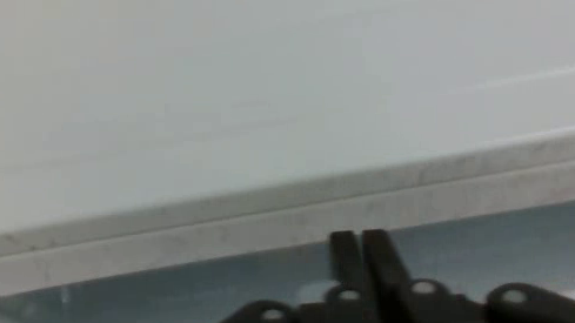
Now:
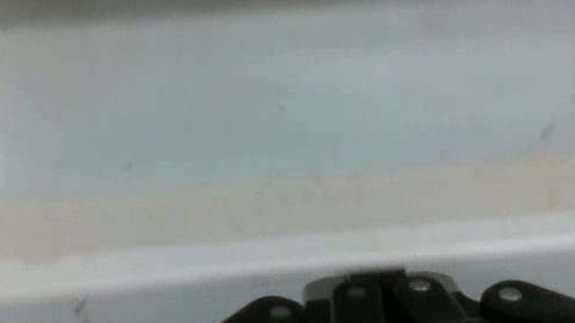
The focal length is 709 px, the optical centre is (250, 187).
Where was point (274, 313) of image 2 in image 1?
moved
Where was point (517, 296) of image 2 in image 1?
moved
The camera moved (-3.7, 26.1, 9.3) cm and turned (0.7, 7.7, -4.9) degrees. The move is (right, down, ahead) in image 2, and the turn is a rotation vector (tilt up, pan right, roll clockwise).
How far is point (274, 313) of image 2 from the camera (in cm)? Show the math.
Match in image 1: it moved, so can't triangulate
Estimated depth ≈ 14.1 cm
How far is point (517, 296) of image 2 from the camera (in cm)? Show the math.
Match in image 1: it moved, so can't triangulate
Estimated depth ≈ 14.5 cm
